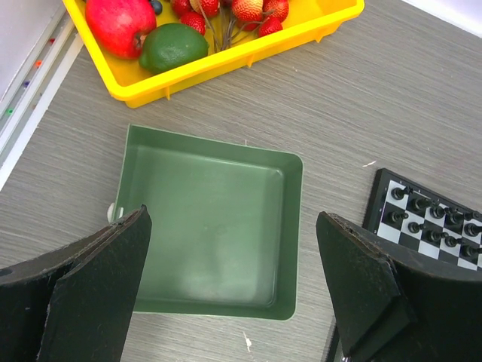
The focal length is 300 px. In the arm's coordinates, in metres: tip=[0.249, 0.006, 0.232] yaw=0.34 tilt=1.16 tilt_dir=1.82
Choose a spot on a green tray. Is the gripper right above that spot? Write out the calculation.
Green tray: at (221, 200)
Going straight down, the gripper lands at: (199, 246)
Offset right in the picture ≈ 0.025 m
Offset up in the picture ≈ 0.057 m
Picture right, in the arm's axes = (cos(yaw), sin(yaw)) = (cos(0.34), sin(0.34)) = (0.943, 0.333)
Picture up, in the arm's axes = (-sin(yaw), cos(yaw)) = (-0.333, 0.943)
Move = offset right × picture right + offset up × picture up = 0.025 × (0.943, 0.333) + 0.057 × (-0.333, 0.943) = (0.005, 0.062) m
Target = tip + move = (0.249, 0.006) + (0.005, 0.062) = (0.254, 0.068) m
Distance to move = √(0.005² + 0.062²) = 0.062 m
Lined up (within 0.02 m)? 0.062 ≥ 0.02, so no
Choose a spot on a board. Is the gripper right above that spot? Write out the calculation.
Board: at (457, 226)
Going straight down, the gripper lands at: (199, 246)
Offset right in the picture ≈ 0.361 m
Offset up in the picture ≈ 0.028 m
Picture right, in the arm's axes = (cos(yaw), sin(yaw)) = (cos(0.34), sin(0.34)) = (0.943, 0.333)
Picture up, in the arm's axes = (-sin(yaw), cos(yaw)) = (-0.333, 0.943)
Move = offset right × picture right + offset up × picture up = 0.361 × (0.943, 0.333) + 0.028 × (-0.333, 0.943) = (0.331, 0.147) m
Target = tip + move = (0.249, 0.006) + (0.331, 0.147) = (0.580, 0.153) m
Distance to move = √(0.331² + 0.147²) = 0.362 m
Lined up (within 0.02 m)? 0.362 ≥ 0.02, so no
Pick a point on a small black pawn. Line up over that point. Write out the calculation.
Small black pawn: at (414, 228)
Going straight down, the gripper lands at: (199, 246)
Offset right in the picture ≈ 0.288 m
Offset up in the picture ≈ 0.024 m
Picture right, in the arm's axes = (cos(yaw), sin(yaw)) = (cos(0.34), sin(0.34)) = (0.943, 0.333)
Picture up, in the arm's axes = (-sin(yaw), cos(yaw)) = (-0.333, 0.943)
Move = offset right × picture right + offset up × picture up = 0.288 × (0.943, 0.333) + 0.024 × (-0.333, 0.943) = (0.264, 0.119) m
Target = tip + move = (0.249, 0.006) + (0.264, 0.119) = (0.513, 0.125) m
Distance to move = √(0.264² + 0.119²) = 0.290 m
Lined up before the move (within 0.02 m)? 0.290 ≥ 0.02, so no
